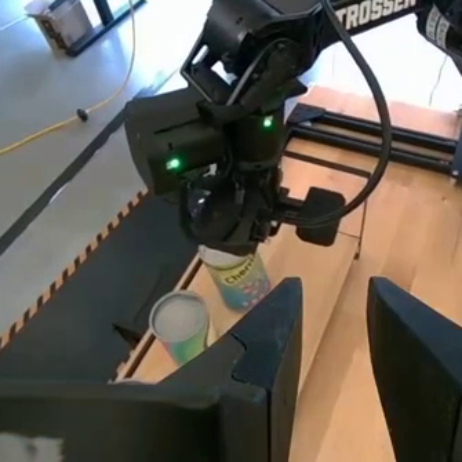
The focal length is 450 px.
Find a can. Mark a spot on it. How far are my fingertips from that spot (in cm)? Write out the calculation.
Where the fingertips would meet: pixel (332, 296), depth ~ 11.0 cm
Can: pixel (239, 275), depth ~ 54.8 cm
Forward = object depth - fingertip depth = 54.8 - 11.0 = 43.8 cm
Right of the fingertips ~ -7.3 cm
Down from the fingertips ~ 5.1 cm
Straight-line distance = sqrt(forward**2 + right**2 + down**2) = sqrt(43.8**2 + (-7.3)**2 + 5.1**2) = 44.7 cm
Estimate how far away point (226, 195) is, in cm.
38.7
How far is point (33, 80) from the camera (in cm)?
261.4
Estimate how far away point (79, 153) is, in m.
2.191
